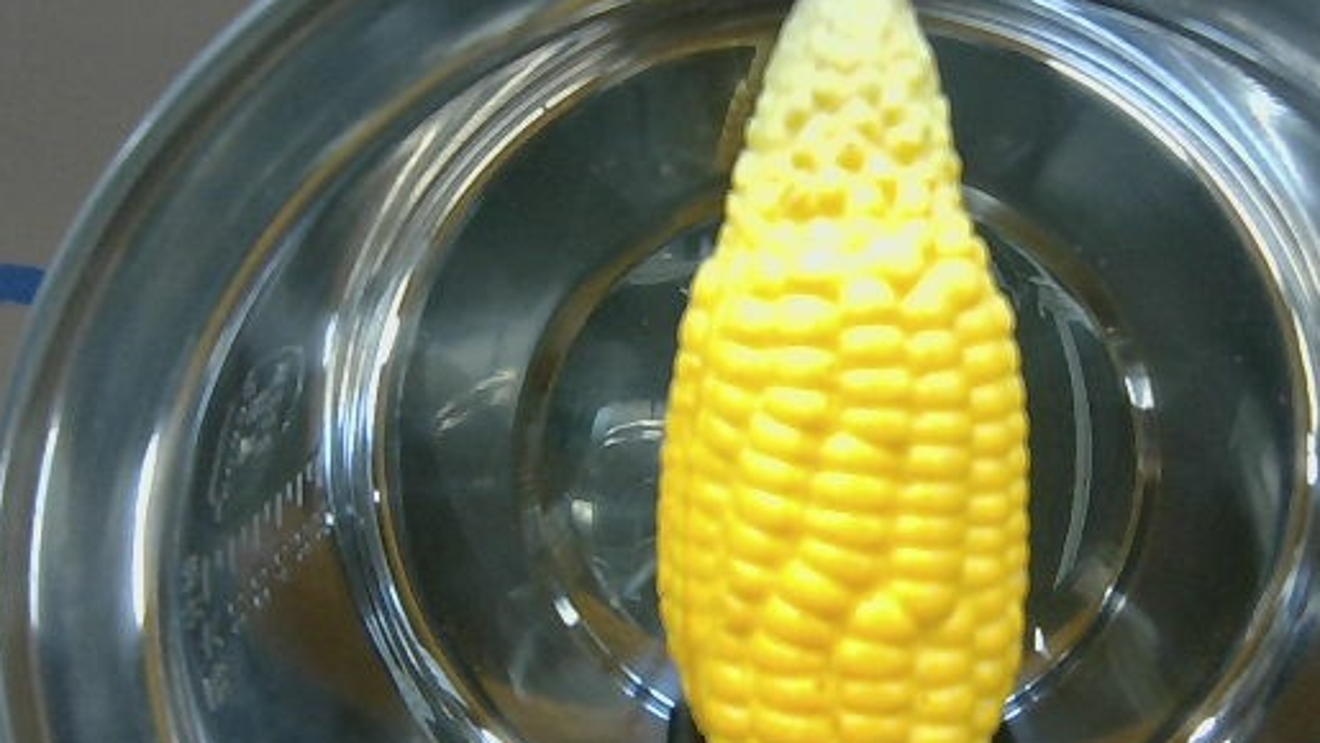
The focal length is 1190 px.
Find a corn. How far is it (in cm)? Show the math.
Location: (844, 485)
Opposite edges: (665, 459), (1026, 459)
Span in pixels = 1026 - 665 = 361 px
True span ≈ 4.0 cm
Distance from the camera = focal length * true span / span in pixels = 1190 * 4.0 / 361 = 13.2 cm
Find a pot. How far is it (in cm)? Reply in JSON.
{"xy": [285, 728], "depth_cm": 20.5}
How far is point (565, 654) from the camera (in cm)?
26.1
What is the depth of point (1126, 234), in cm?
22.9
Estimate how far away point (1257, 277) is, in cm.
21.6
